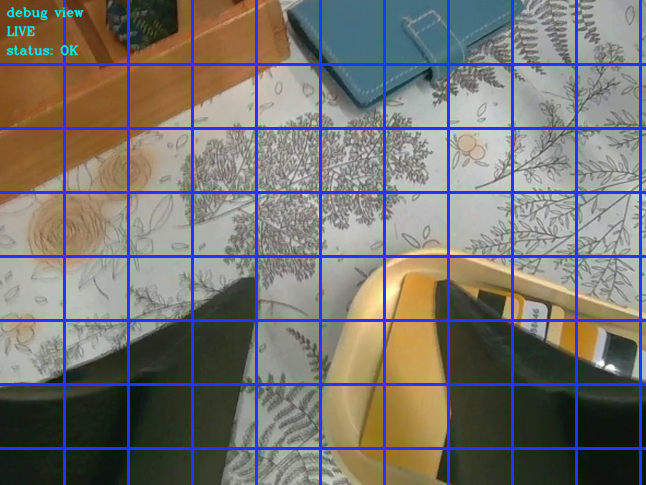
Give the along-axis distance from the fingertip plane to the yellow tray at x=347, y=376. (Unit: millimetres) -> 5
